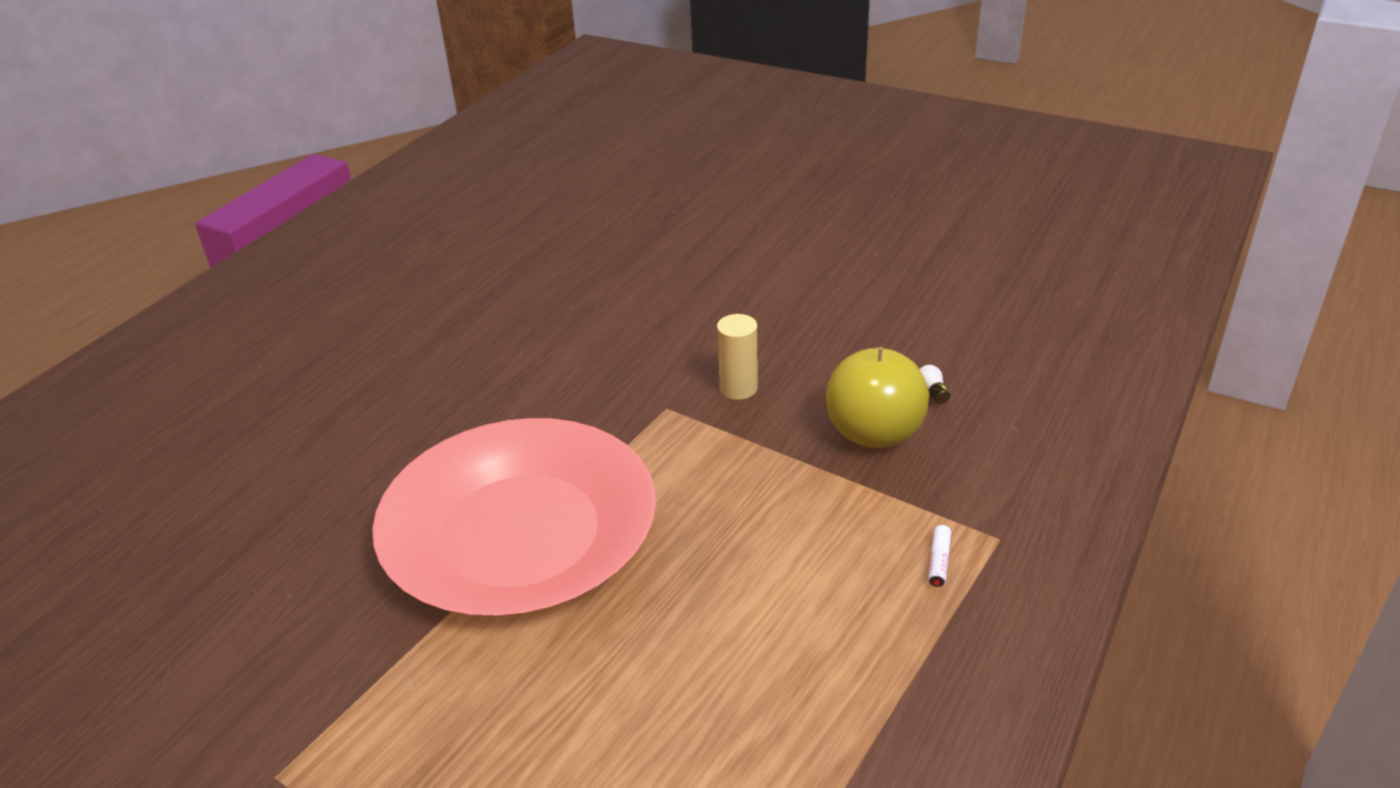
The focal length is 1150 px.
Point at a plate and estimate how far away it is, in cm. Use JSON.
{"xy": [514, 516], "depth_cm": 75.7}
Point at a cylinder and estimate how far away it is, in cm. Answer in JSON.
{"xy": [737, 356], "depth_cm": 82.9}
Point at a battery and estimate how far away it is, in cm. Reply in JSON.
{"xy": [939, 556], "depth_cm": 70.5}
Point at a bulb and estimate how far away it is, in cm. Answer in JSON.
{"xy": [935, 383], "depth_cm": 83.5}
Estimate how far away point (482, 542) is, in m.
0.739
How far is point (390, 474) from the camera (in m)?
0.802
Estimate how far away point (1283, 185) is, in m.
1.936
